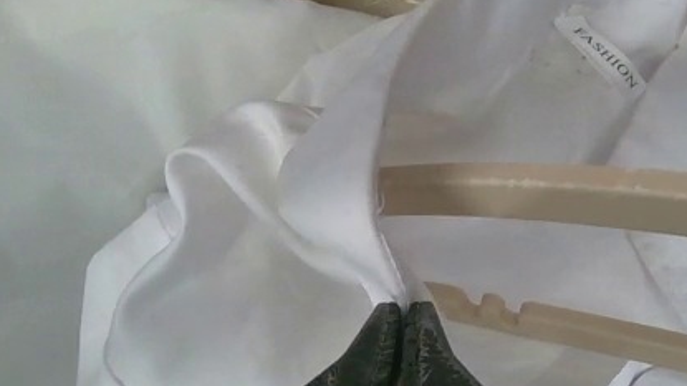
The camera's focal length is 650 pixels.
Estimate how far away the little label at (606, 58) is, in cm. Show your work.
Real size ≈ 4.4 cm
Endpoints: (564, 16), (642, 93)
Apparent size = √((642 − 564)² + (93 − 16)²) = 110 px
Depth = focal length × real size ÷ apparent size = 650 × 4.4 ÷ 110 = 26.0 cm
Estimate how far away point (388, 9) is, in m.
0.33
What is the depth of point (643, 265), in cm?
28.3
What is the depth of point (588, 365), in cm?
21.8
